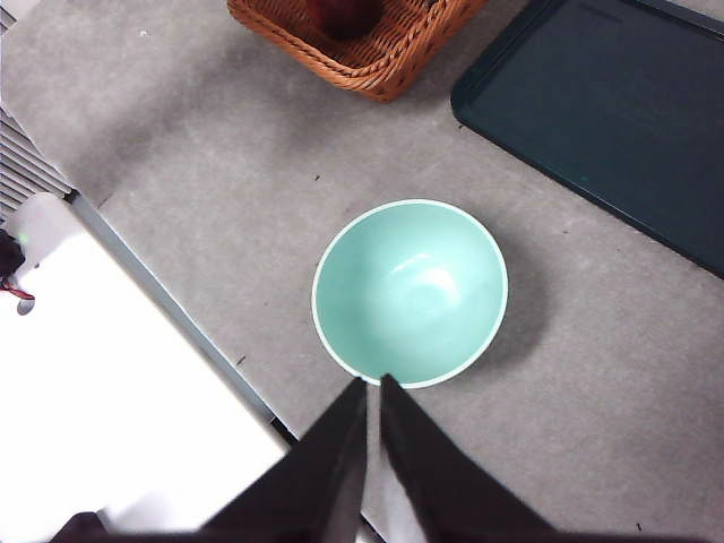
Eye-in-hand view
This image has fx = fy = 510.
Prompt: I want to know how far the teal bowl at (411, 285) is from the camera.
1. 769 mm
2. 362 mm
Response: 2.

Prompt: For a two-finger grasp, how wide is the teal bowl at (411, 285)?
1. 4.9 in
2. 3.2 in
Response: 1.

